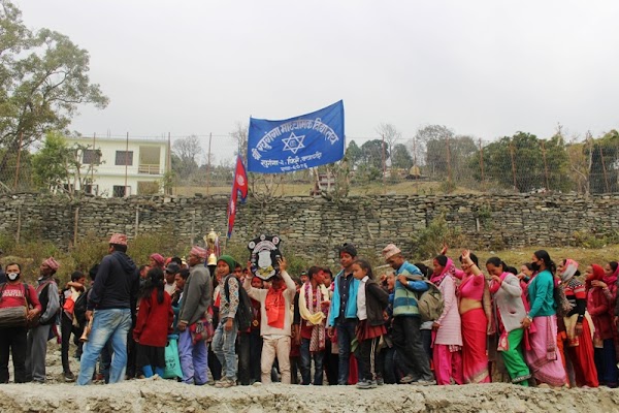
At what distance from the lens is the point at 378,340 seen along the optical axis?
6.78 meters

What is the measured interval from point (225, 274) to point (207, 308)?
49 cm

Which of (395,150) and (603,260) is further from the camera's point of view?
(395,150)

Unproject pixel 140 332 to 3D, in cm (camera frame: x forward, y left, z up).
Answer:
(666, 198, -148)

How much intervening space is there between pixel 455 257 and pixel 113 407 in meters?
13.1

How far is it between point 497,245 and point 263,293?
13358mm

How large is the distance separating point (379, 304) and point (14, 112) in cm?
2244

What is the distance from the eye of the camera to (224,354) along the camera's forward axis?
6887mm

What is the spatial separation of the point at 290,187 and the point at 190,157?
7522 millimetres

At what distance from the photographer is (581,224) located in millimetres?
19438

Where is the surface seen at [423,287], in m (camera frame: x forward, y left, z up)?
(6.66, -1.34, -0.95)

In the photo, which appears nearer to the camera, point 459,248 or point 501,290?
point 501,290

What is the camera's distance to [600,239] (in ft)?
62.0

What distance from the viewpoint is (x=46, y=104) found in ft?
84.3

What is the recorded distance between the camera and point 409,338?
6578 millimetres

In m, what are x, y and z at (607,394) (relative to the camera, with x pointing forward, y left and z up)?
(6.71, -3.52, -2.22)

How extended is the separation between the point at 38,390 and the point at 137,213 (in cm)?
1450

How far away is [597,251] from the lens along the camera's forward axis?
17.6 meters

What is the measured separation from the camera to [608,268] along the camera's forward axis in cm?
794

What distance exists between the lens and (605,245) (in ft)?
60.6

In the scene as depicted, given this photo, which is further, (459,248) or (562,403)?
(459,248)

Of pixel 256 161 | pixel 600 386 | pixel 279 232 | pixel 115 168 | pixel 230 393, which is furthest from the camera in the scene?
pixel 115 168

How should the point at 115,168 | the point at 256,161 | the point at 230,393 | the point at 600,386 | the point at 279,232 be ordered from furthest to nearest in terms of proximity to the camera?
1. the point at 115,168
2. the point at 279,232
3. the point at 256,161
4. the point at 600,386
5. the point at 230,393
